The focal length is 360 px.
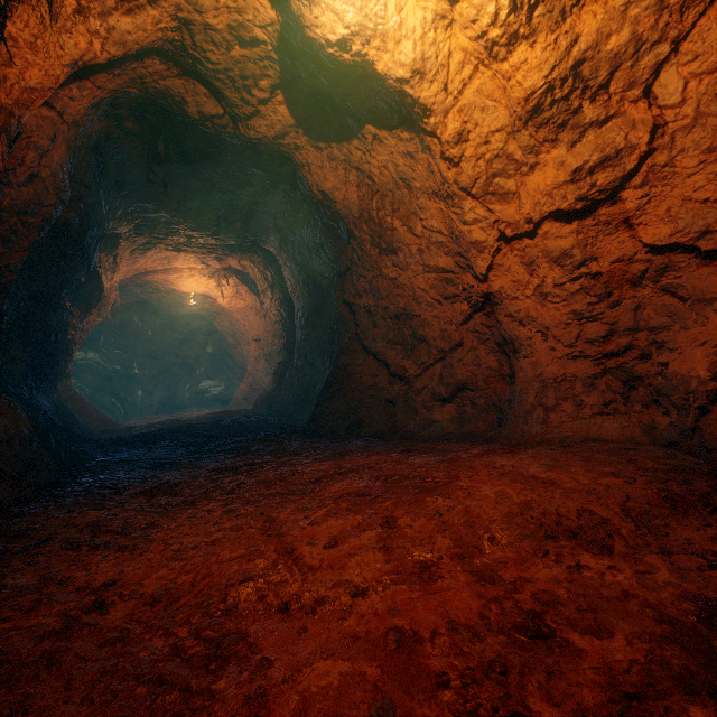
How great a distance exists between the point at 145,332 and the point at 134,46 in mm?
13945

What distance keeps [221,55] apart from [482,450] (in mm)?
5228

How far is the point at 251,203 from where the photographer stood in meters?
7.92

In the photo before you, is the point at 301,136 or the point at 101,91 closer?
the point at 101,91

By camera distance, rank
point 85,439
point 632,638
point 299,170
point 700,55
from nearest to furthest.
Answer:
point 632,638
point 700,55
point 299,170
point 85,439

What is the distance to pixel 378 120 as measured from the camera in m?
4.50

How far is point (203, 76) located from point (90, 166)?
7.98 feet

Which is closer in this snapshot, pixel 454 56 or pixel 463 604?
pixel 463 604

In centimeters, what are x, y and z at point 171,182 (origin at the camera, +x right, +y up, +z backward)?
(-359, 340, -691)

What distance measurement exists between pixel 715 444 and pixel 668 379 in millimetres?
671

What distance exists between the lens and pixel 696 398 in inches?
107

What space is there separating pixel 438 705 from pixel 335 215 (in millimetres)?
6235

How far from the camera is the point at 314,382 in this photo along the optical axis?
8.52 m

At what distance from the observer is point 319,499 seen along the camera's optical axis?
8.86ft

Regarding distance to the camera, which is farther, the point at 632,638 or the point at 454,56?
the point at 454,56

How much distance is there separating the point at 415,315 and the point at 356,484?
3.26 metres

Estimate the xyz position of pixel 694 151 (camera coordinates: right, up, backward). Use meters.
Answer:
(2.57, 1.59, -2.75)

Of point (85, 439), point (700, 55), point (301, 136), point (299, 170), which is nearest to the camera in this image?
point (700, 55)

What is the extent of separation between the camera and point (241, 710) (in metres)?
1.07

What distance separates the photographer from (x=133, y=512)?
2828 millimetres

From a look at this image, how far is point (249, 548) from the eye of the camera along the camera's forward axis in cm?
206

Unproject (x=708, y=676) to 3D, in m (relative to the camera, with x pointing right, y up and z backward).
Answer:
(1.05, -0.95, -1.07)

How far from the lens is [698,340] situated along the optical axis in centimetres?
279
